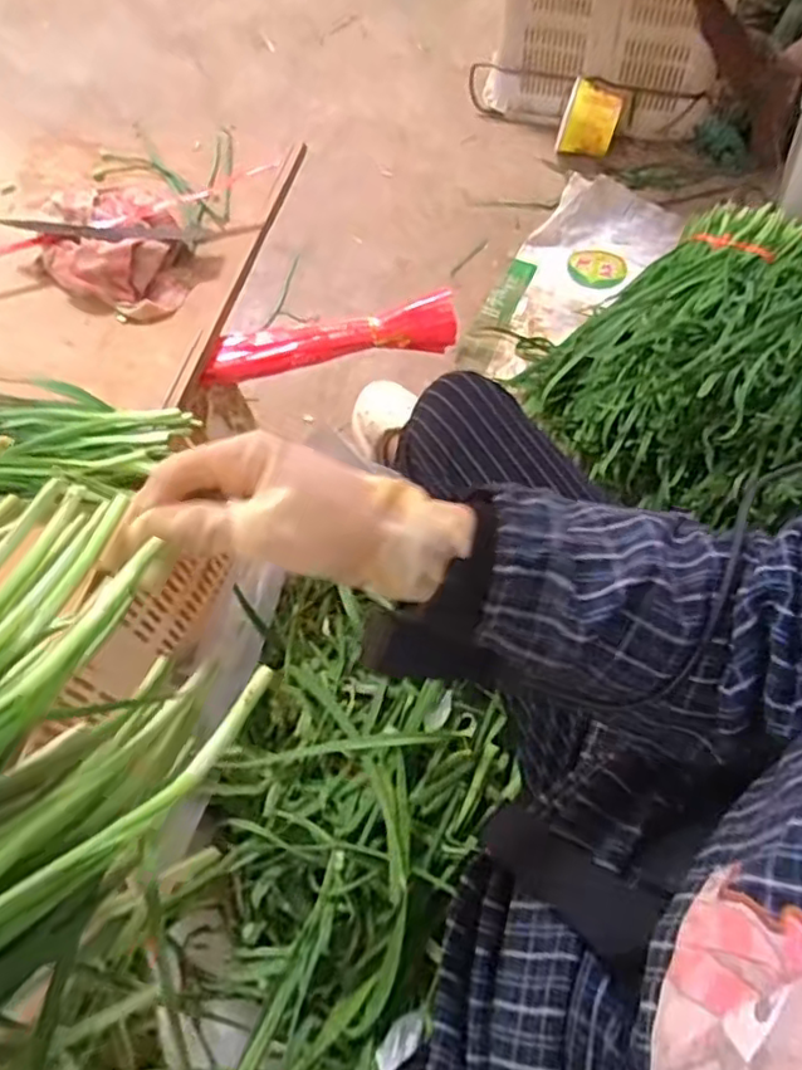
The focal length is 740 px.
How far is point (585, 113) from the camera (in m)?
1.380
